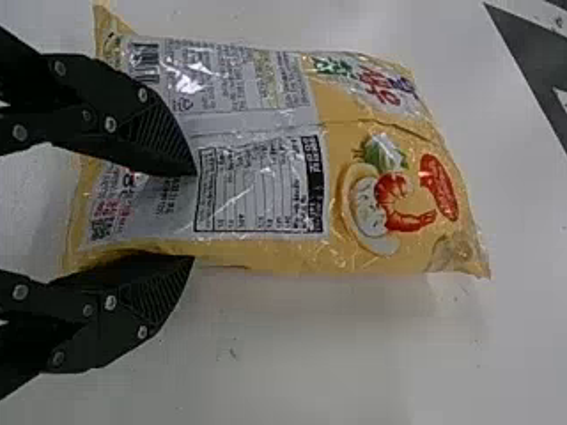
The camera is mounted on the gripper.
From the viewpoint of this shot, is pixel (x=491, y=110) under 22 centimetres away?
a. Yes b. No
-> b
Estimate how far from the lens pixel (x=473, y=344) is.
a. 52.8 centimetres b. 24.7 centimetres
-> b
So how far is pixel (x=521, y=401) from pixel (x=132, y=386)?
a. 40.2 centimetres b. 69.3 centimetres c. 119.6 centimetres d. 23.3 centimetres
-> d
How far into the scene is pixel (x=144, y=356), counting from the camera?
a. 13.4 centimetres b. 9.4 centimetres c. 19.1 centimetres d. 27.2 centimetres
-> c
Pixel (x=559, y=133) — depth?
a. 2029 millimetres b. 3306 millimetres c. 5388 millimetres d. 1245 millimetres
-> a
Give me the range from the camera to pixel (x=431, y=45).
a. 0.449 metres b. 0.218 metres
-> a
